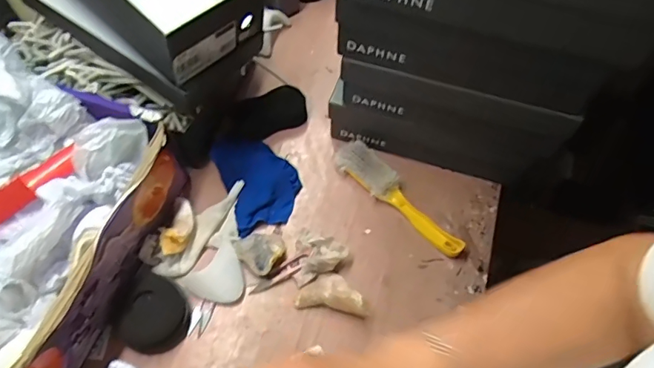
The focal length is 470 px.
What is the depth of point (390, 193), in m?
0.666
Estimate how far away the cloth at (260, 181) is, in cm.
70.7
